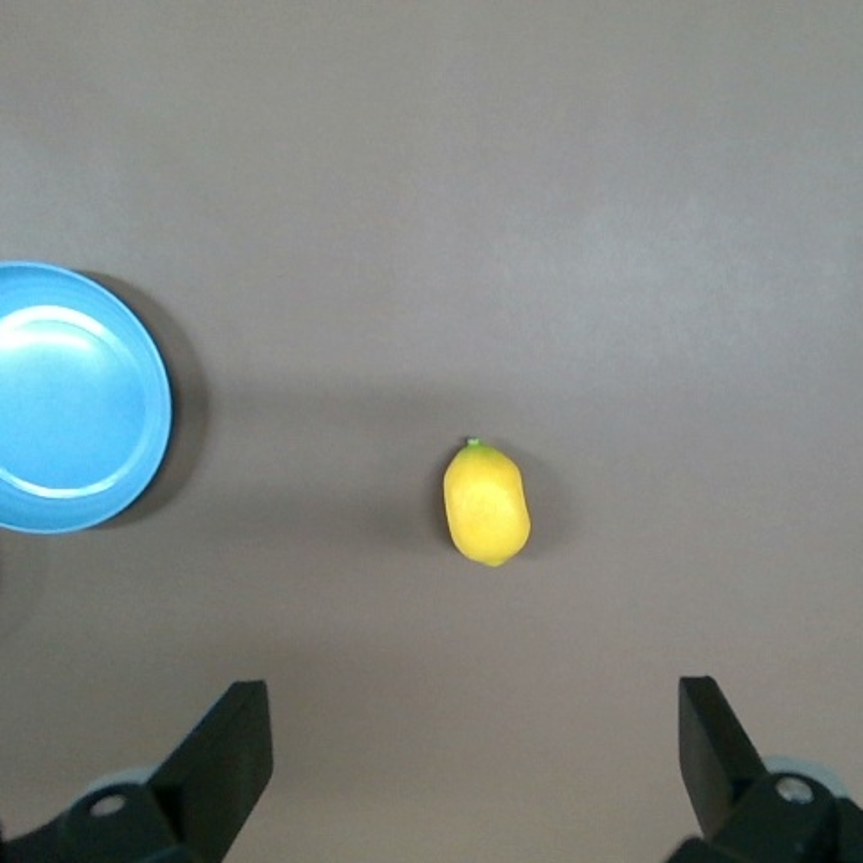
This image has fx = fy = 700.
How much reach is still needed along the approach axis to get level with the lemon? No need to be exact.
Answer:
31 centimetres
